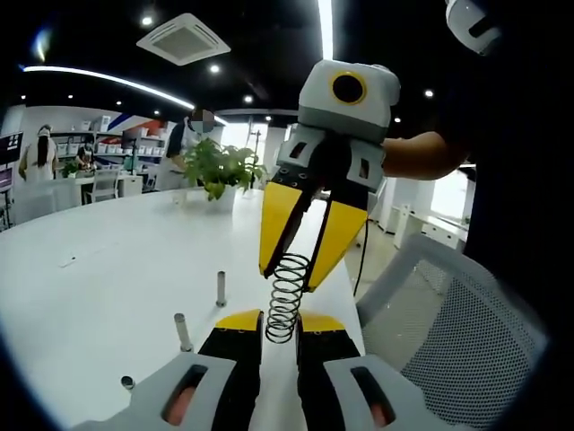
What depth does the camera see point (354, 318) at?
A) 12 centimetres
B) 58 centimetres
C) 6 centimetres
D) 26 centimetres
D)
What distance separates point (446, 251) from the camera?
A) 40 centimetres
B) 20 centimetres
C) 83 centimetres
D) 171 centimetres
B)
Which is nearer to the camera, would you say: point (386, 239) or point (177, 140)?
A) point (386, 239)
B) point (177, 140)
B)
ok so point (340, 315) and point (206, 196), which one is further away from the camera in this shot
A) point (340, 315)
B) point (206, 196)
B)
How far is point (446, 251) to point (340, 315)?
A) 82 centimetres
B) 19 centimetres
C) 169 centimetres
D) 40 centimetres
B)
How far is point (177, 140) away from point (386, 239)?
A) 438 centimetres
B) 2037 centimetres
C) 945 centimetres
A)
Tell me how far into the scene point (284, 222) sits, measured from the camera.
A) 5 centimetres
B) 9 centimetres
B)
